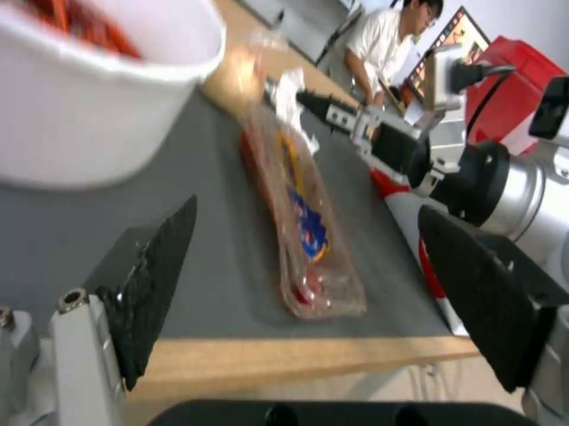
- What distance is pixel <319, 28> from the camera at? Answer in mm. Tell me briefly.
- Relative to the camera, pixel <319, 28> sits at a depth of 3232 mm.
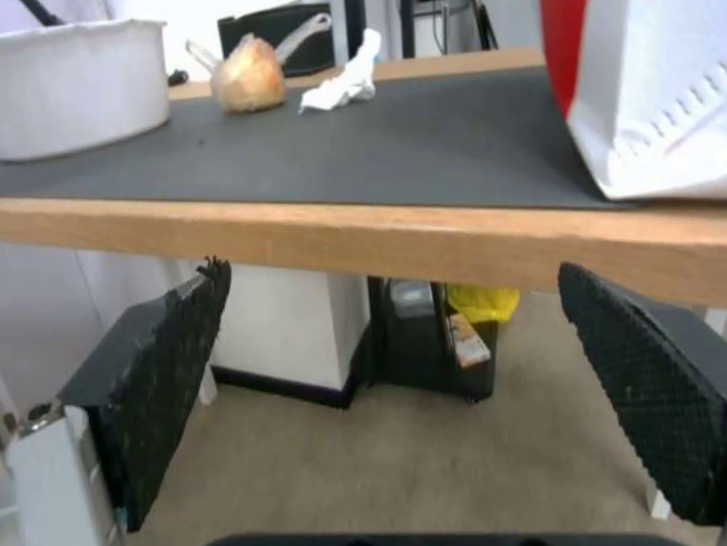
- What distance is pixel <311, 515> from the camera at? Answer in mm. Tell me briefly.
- Relative to the camera, pixel <311, 515> sits at a depth of 1032 mm.
